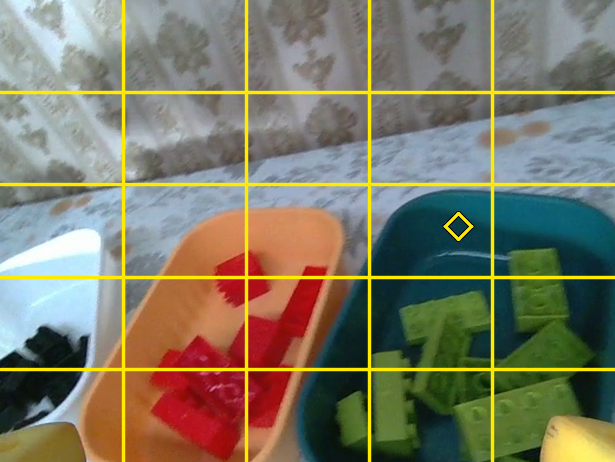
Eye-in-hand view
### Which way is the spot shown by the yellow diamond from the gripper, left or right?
Right

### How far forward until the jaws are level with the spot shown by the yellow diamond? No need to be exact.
292 millimetres

